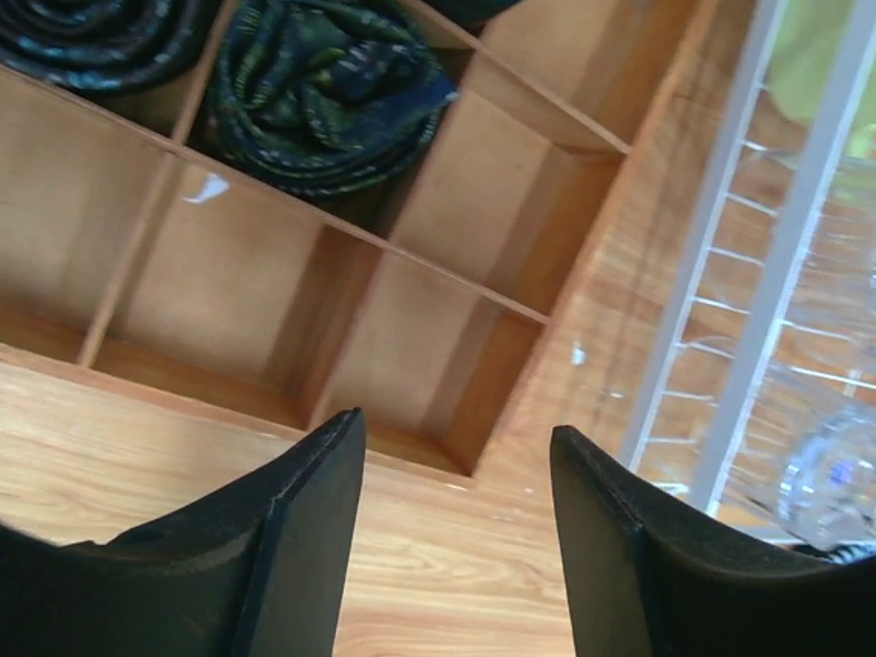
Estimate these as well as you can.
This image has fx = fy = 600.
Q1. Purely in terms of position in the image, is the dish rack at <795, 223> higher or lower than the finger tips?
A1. higher

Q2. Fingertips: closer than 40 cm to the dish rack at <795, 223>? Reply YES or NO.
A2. YES

